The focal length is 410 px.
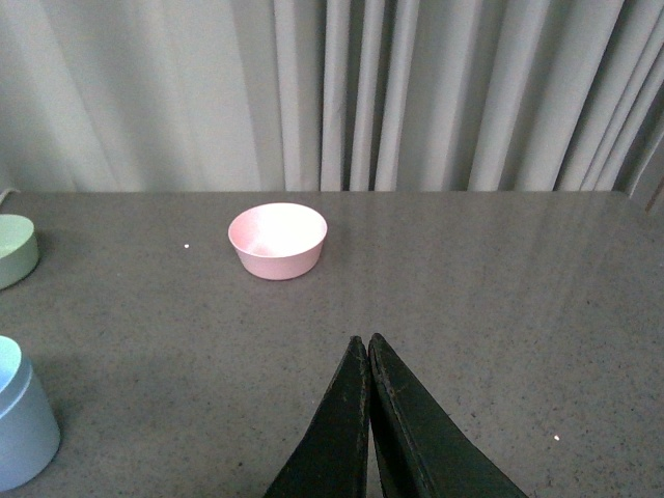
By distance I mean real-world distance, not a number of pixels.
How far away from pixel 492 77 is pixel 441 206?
0.655 ft

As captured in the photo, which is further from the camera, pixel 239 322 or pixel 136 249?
pixel 136 249

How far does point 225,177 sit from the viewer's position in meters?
0.671

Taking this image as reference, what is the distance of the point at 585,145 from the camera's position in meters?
0.630

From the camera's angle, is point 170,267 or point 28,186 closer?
point 170,267

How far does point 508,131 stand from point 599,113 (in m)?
0.125

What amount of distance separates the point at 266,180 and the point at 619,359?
524mm

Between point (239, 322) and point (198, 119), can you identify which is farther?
point (198, 119)

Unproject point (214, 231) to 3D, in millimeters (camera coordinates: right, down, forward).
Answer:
(-165, -31, 579)

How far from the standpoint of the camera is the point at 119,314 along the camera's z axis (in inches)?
17.55

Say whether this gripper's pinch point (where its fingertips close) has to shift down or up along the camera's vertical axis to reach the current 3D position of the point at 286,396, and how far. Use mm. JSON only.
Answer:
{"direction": "down", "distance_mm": 104}

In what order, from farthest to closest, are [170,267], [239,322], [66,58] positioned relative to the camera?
[66,58], [170,267], [239,322]

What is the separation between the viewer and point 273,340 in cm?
41.8

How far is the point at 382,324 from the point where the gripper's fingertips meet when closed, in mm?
345

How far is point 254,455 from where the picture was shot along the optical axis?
1.058 ft

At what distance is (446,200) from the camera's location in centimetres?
66.0

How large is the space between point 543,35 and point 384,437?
635 mm

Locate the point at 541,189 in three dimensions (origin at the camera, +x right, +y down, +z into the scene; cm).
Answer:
(34.8, -10.8, 68.5)

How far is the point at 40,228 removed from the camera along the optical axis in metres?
0.584

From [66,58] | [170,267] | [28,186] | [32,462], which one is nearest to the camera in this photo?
[32,462]

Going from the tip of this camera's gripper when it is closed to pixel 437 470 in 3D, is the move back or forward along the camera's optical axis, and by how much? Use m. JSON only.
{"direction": "back", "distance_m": 0.040}

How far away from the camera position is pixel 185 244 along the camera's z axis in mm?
553

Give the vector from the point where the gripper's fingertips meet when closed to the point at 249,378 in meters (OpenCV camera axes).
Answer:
(-0.084, 0.092, 0.280)

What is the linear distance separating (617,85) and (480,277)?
343 mm

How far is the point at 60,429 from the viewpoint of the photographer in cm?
34.0

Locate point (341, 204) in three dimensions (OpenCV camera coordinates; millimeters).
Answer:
(15, -76, 643)

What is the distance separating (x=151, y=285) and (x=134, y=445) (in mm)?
203
